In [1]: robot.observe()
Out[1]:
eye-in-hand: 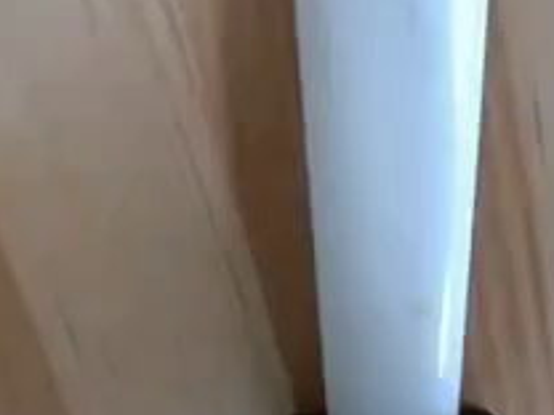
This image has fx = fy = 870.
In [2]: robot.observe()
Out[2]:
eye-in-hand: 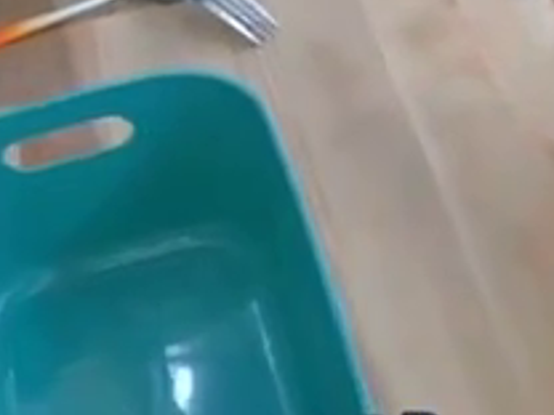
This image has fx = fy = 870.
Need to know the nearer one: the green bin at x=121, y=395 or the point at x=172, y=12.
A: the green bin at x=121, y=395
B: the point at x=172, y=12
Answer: A
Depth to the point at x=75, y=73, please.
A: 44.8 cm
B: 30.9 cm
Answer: A
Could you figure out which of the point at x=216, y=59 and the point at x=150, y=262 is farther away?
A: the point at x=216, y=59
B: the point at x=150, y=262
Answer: A
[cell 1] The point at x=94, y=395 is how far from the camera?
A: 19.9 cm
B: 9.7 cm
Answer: B
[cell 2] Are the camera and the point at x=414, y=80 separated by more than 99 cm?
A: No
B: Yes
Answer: A
